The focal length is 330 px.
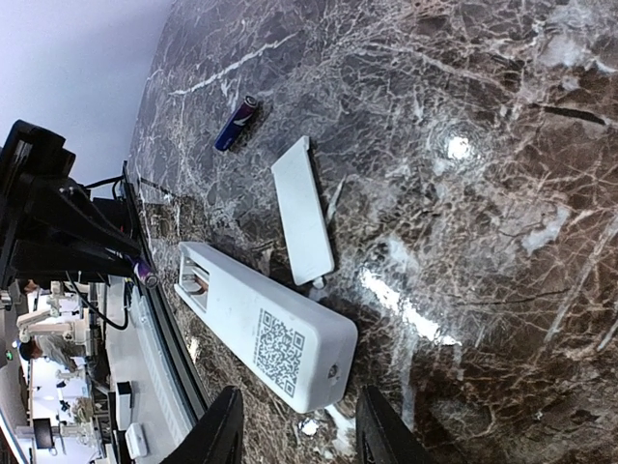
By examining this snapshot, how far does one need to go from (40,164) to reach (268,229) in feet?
0.484

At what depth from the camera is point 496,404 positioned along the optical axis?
7.1cm

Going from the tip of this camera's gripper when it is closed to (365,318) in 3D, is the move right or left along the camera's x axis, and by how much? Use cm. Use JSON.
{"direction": "right", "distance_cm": 2.3}

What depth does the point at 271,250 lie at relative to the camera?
0.528 feet

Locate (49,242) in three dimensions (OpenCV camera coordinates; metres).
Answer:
(-0.143, 0.005, 0.153)

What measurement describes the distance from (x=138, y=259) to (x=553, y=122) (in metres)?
0.212

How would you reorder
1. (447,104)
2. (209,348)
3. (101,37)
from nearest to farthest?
(447,104)
(209,348)
(101,37)

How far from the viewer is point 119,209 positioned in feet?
1.606

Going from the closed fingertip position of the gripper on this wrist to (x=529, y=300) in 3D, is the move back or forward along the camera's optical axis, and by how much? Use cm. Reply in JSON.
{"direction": "back", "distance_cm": 2.4}

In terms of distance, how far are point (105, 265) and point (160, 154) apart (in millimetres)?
225

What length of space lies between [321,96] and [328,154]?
29mm

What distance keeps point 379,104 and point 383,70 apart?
0.014m

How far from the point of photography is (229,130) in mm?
194

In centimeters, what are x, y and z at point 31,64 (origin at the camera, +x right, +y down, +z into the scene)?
(-53.1, -33.3, 44.6)

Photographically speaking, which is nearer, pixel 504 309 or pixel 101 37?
pixel 504 309

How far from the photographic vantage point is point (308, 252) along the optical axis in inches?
5.26

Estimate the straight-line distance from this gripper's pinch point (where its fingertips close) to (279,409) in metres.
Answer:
0.065

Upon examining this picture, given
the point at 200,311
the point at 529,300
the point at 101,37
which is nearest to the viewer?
the point at 529,300

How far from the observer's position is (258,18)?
0.651 feet

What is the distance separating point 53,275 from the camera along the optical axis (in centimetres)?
15.5

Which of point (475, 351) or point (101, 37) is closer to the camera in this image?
point (475, 351)

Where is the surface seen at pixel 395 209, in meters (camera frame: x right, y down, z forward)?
(0.032, -0.008, 0.106)

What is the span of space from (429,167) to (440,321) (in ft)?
0.153

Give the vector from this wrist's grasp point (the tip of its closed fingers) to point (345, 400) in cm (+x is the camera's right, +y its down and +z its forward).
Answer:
(1.7, 1.3, 2.2)

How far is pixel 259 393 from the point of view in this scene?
163 millimetres

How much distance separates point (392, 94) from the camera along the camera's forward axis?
0.108m

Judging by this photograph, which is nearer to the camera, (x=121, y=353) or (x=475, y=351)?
(x=475, y=351)
